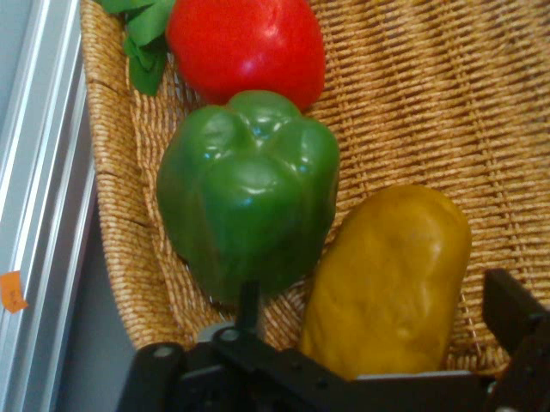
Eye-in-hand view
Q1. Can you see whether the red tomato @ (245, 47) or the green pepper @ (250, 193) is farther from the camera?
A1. red tomato

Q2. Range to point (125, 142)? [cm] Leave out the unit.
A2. 24.0

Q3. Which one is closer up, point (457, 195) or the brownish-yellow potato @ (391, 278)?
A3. brownish-yellow potato @ (391, 278)

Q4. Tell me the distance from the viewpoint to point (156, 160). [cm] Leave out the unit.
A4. 25.4

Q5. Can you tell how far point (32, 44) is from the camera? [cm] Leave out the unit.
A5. 42.5

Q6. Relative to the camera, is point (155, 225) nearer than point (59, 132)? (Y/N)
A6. Y.

